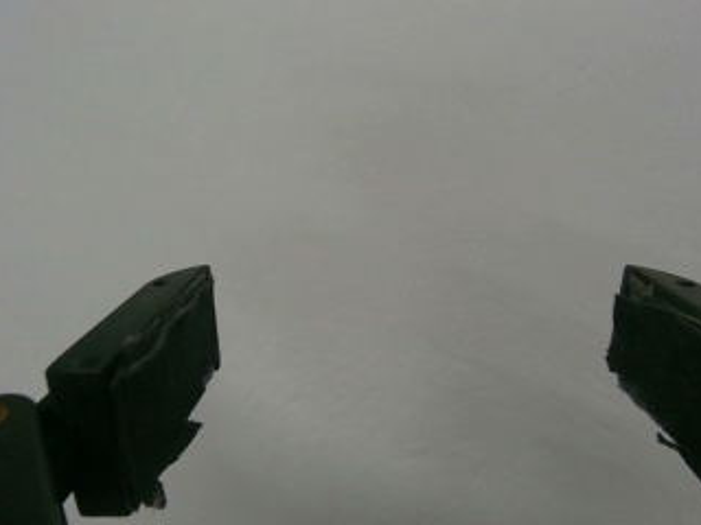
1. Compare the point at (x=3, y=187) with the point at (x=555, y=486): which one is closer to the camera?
The point at (x=555, y=486)
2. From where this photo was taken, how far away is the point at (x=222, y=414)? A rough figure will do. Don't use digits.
Sixteen centimetres
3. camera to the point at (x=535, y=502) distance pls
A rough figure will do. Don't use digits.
Thirteen centimetres
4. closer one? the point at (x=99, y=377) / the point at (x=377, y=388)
The point at (x=99, y=377)
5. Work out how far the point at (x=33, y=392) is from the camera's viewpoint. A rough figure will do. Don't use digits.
Eighteen centimetres
